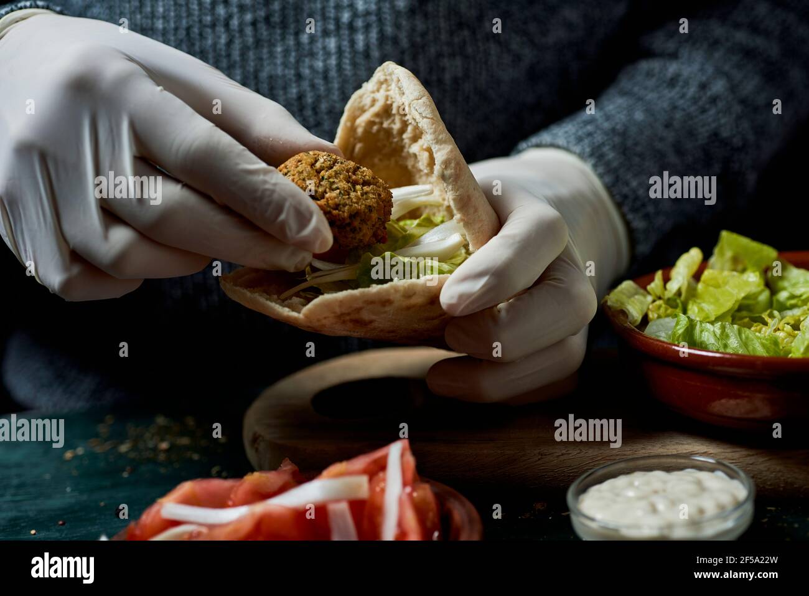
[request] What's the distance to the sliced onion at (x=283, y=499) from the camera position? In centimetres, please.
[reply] 36.1 cm
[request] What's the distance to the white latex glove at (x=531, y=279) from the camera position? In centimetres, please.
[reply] 43.5 cm
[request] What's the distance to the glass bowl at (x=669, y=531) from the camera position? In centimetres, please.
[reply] 35.3 cm
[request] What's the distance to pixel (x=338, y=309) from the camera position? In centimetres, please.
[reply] 41.0 cm
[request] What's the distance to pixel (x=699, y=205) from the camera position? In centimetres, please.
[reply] 59.9 cm
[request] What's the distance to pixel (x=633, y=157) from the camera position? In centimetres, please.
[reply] 57.7 cm
